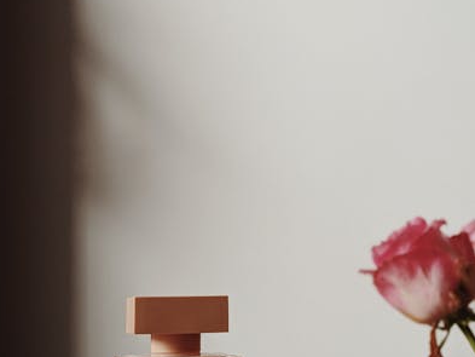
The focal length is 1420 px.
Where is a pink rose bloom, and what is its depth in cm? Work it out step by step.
Position in the image: (426, 271)
Endpoints: (374, 247), (474, 294)
Size in the image = √((474 - 374)² + (294 - 247)²) = 110 px
Real size ≈ 6.7 cm
Depth = focal length · real size / size in the image = 1420 · 6.7 / 110 = 86.5 cm
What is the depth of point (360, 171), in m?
1.035
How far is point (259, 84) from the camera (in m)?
1.046
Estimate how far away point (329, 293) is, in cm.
103.1
